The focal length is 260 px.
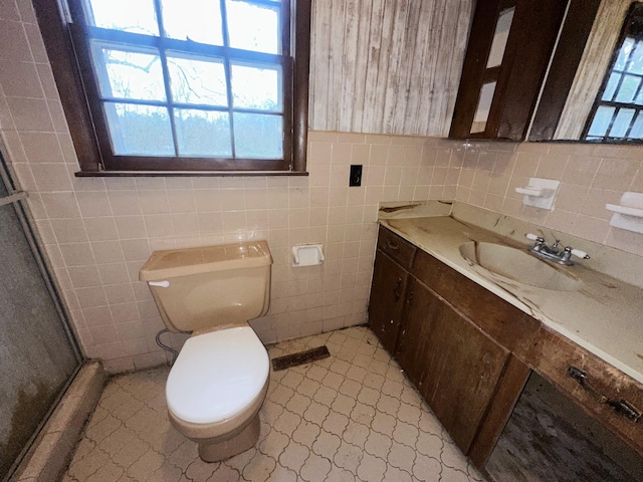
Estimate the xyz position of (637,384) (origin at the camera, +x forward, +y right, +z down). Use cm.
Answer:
(61, 75, 34)

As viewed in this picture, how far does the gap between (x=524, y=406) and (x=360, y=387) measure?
907mm

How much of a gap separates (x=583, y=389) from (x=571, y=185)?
89 centimetres

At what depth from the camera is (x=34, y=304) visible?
1.13 metres

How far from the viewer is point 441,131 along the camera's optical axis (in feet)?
5.01

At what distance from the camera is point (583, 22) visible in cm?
107

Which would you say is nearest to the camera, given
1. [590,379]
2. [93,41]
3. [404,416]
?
[590,379]

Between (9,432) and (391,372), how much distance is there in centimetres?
174

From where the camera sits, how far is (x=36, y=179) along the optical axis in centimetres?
107

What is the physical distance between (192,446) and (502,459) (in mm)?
1418

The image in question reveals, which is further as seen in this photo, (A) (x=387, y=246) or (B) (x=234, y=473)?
(A) (x=387, y=246)

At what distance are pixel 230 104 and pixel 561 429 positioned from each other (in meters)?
2.30

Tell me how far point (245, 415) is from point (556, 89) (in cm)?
190

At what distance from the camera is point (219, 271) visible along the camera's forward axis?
47.5 inches

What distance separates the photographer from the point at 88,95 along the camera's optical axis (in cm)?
104

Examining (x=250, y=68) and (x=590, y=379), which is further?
(x=250, y=68)

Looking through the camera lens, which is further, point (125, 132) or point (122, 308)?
point (122, 308)

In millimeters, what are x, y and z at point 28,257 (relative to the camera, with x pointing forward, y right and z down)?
(1121, -1285, 73)

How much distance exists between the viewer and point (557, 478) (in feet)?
3.60

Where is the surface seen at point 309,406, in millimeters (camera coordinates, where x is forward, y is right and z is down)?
(1382, -62, 894)

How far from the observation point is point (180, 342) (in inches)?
60.5

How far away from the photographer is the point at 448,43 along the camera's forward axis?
1358 mm

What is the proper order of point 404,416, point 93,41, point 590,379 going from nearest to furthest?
point 590,379 < point 93,41 < point 404,416
